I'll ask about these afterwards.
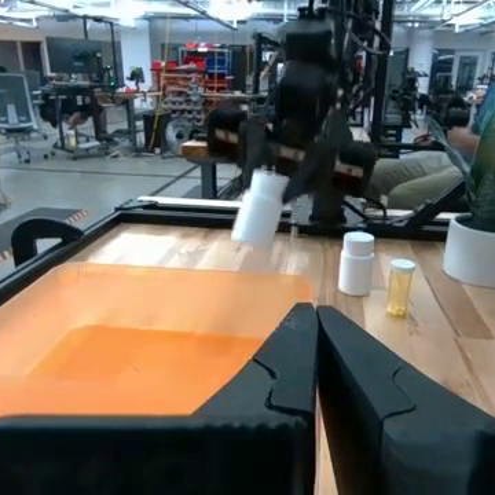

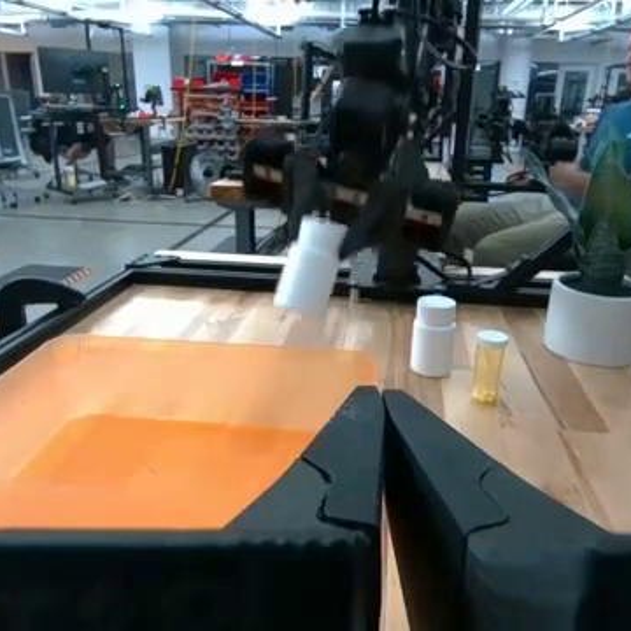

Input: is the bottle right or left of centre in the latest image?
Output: right
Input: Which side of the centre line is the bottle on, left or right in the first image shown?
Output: right
